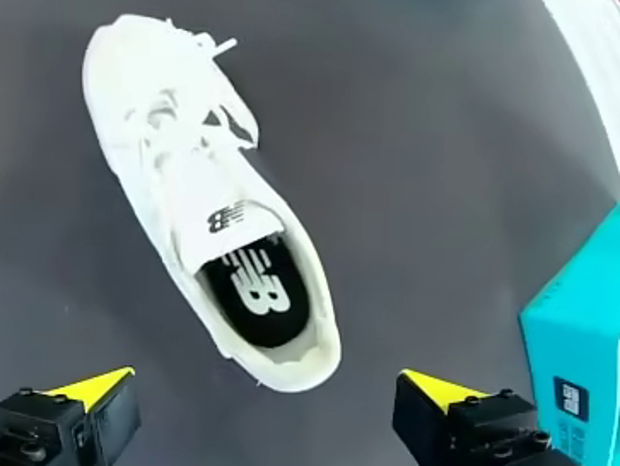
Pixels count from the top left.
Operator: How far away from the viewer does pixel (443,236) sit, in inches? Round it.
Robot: 13
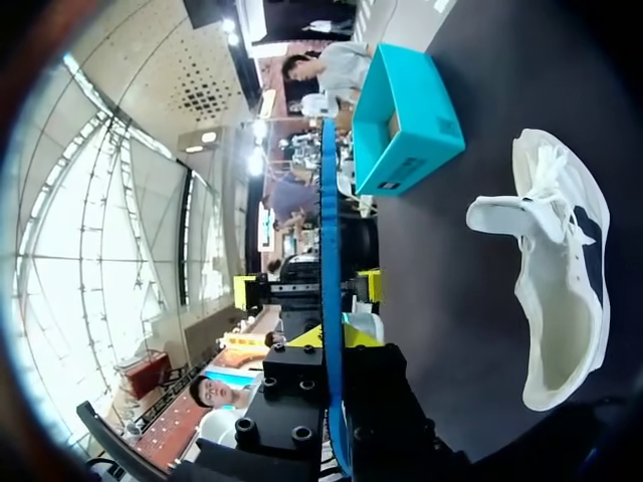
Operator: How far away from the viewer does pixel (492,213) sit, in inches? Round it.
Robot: 4
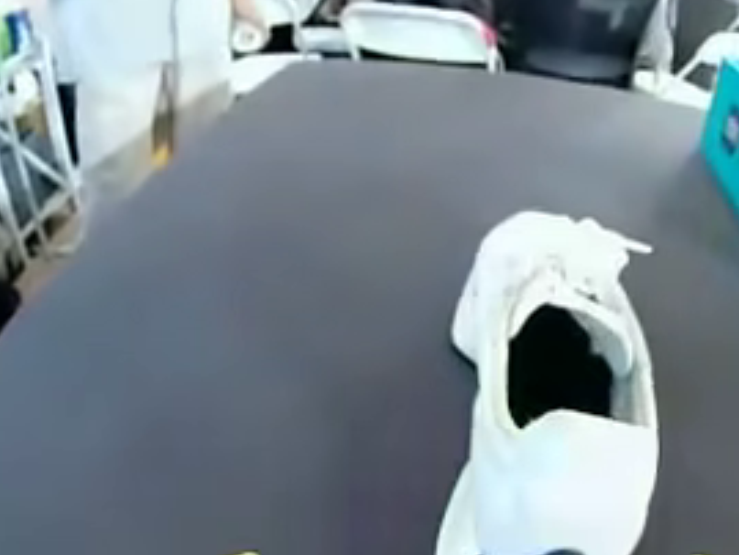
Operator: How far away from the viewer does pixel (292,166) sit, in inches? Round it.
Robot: 24
